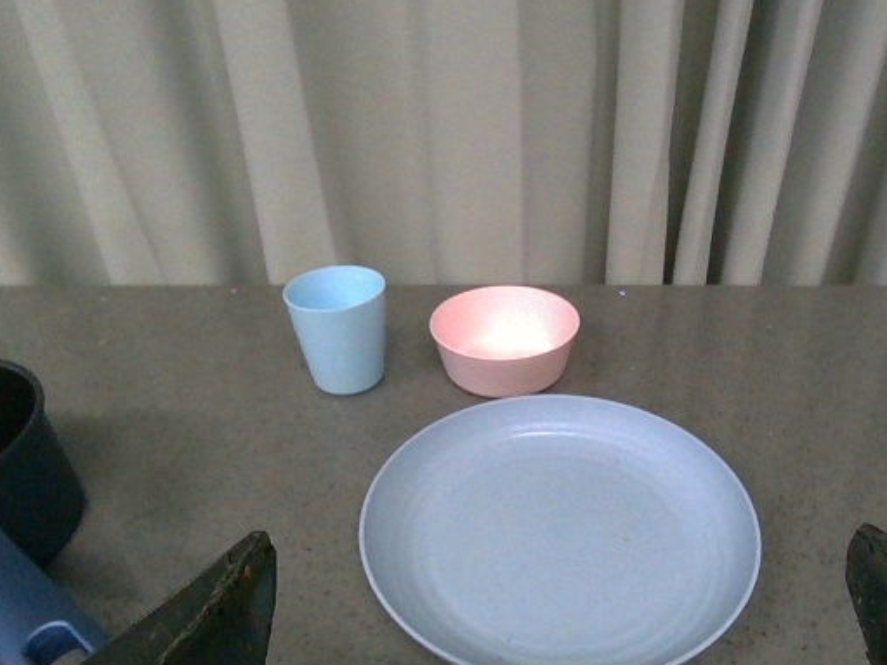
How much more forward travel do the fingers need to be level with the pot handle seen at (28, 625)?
About 106 mm, forward only.
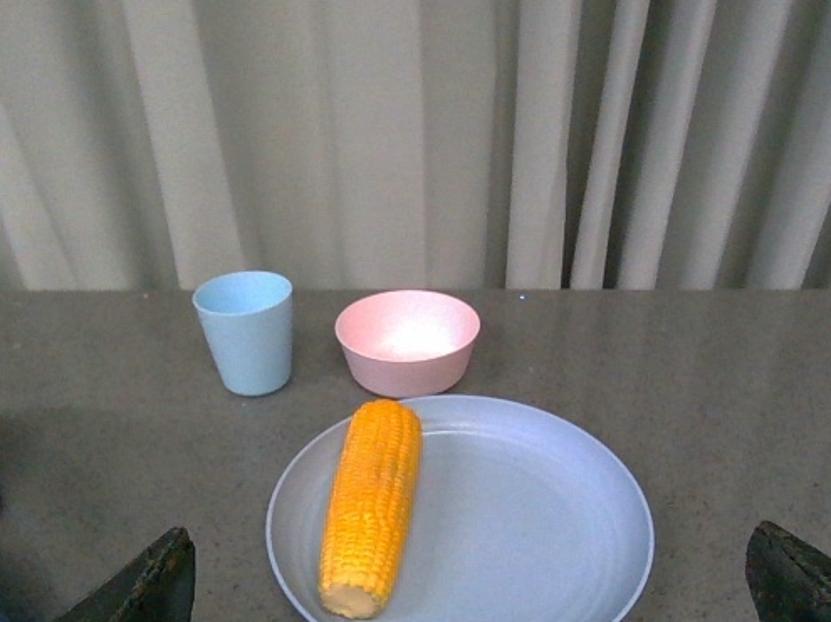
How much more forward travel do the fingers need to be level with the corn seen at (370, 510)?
About 214 mm, forward only.
